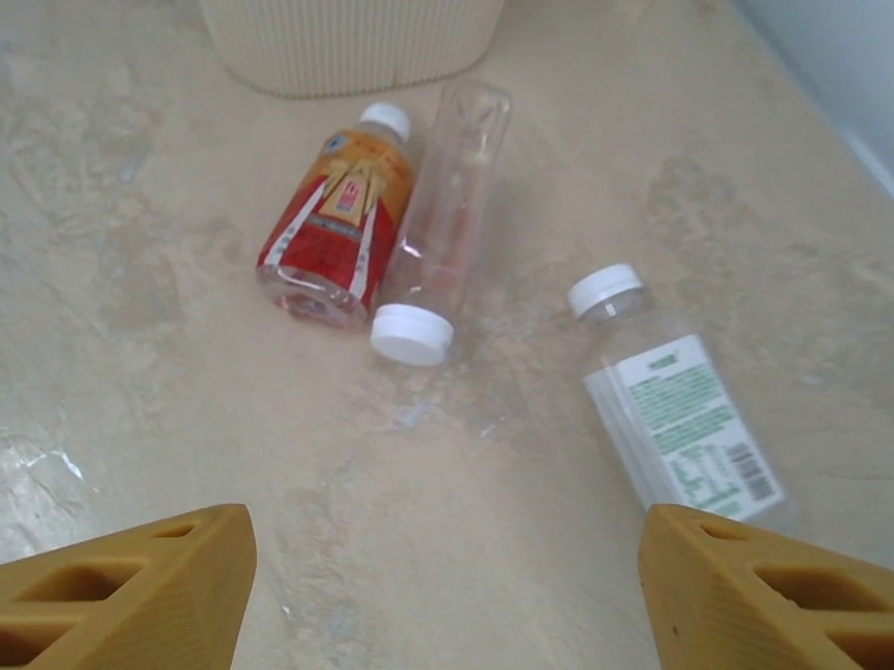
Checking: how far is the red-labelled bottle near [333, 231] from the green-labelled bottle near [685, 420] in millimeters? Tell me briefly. Close to 201 mm.
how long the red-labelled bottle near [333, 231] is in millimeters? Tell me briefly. Around 132 mm, longest side.
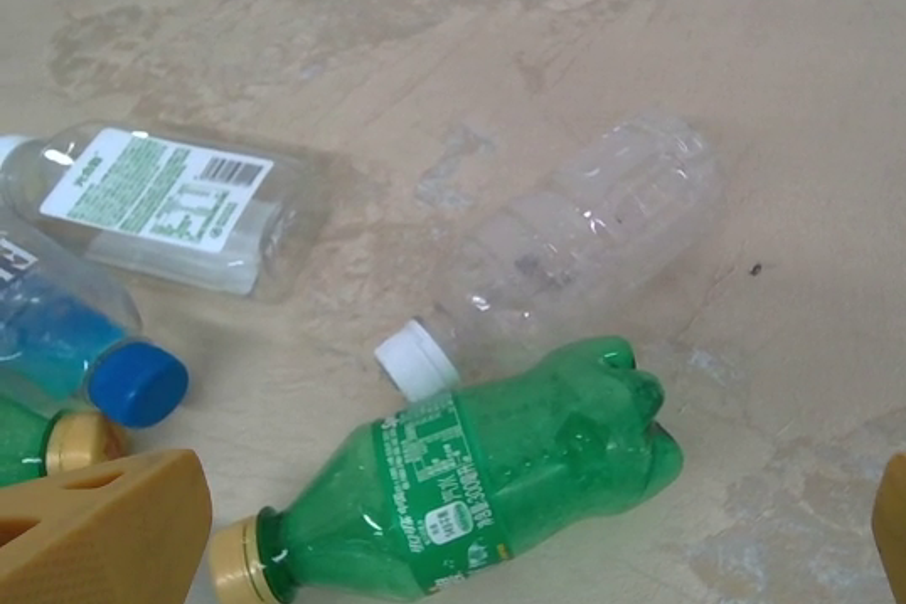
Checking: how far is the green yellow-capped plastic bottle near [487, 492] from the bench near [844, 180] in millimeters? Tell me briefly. Close to 244 mm.
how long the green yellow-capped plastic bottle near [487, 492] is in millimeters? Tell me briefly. Around 140 mm, longest side.
